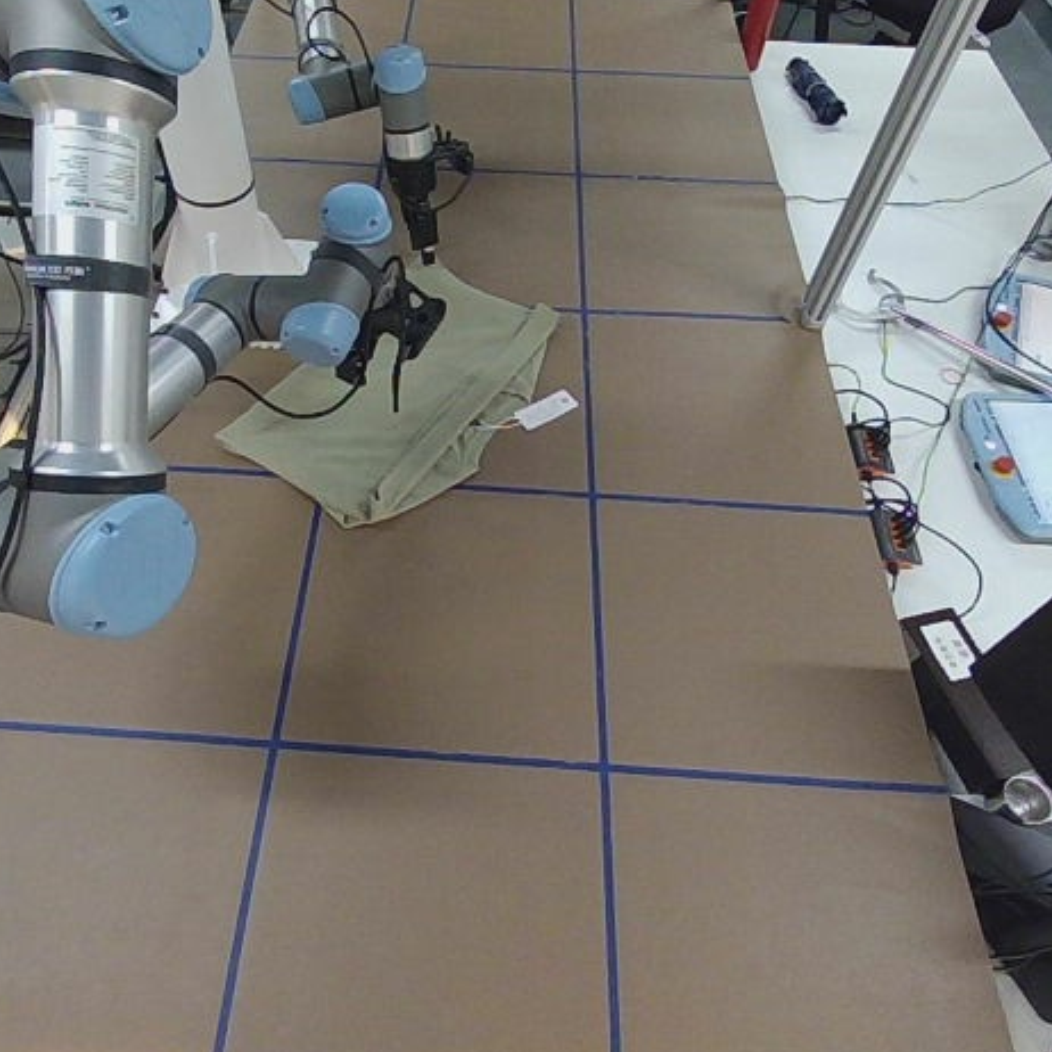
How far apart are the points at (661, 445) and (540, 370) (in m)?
0.232
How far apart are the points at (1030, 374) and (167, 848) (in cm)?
156.2
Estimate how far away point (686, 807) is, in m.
0.979
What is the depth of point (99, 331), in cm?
61.8
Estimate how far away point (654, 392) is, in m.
1.350
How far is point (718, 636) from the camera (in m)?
1.103
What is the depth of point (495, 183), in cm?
168.4
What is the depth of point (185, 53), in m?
0.607
